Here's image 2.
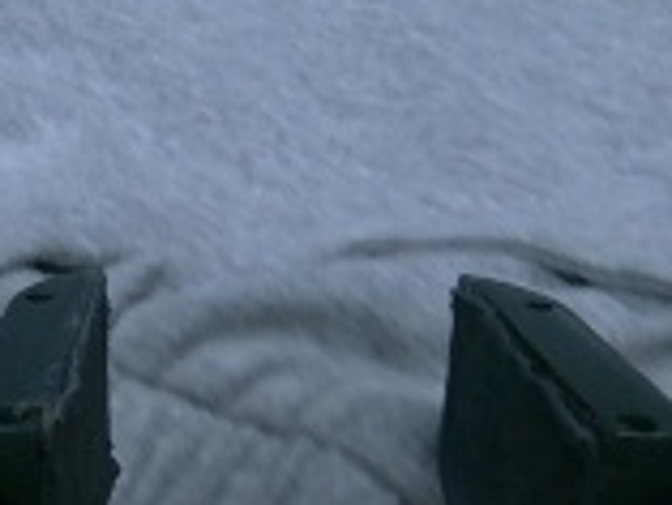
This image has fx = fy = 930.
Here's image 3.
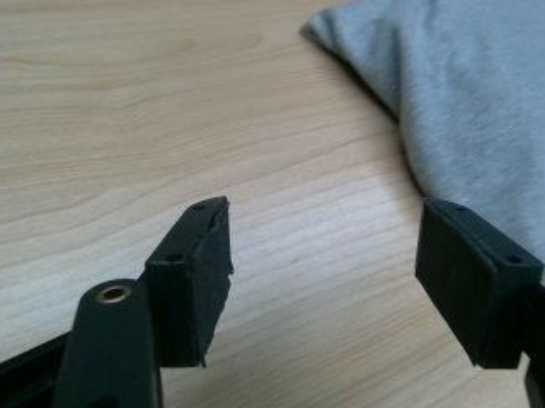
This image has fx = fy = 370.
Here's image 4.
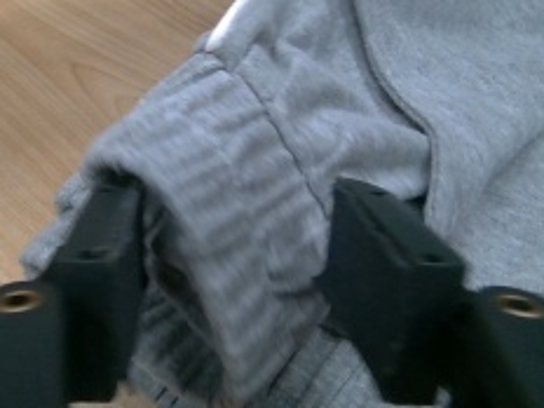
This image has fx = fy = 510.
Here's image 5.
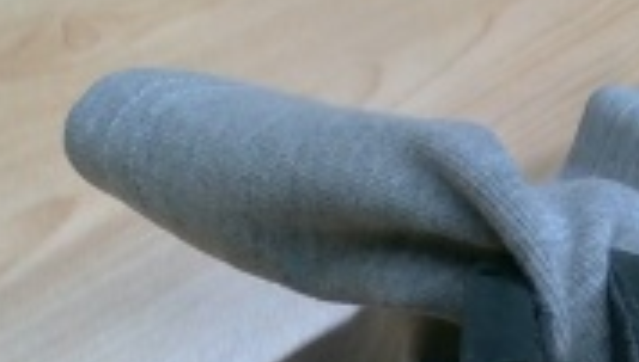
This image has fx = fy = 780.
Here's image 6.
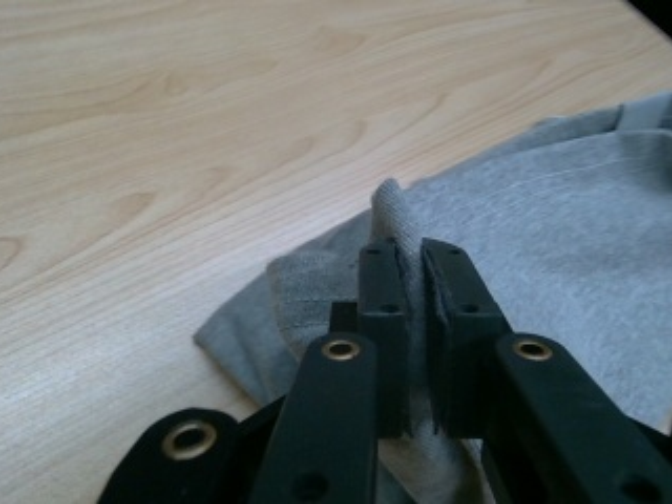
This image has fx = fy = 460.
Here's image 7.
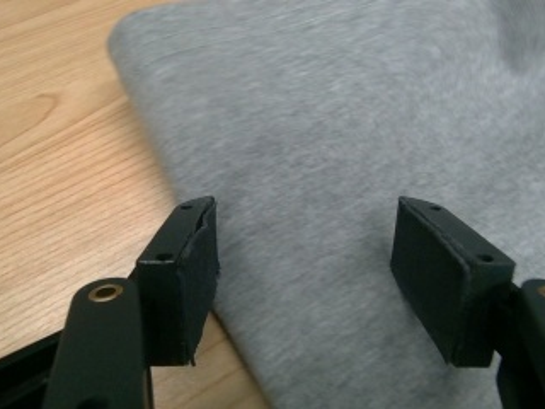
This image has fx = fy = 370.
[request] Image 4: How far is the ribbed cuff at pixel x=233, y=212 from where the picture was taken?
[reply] 0.100 m
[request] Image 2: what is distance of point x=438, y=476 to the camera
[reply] 0.105 m
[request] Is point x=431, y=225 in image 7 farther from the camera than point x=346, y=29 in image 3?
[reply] No
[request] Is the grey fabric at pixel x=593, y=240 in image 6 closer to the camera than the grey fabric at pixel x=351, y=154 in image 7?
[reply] No
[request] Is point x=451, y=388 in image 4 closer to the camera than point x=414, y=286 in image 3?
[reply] Yes
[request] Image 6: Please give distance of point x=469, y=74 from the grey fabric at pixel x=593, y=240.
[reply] 0.157 m
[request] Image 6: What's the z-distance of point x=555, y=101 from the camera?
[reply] 0.304 m
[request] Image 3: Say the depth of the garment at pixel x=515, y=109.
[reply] 0.170 m
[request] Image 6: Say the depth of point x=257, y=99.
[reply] 0.245 m
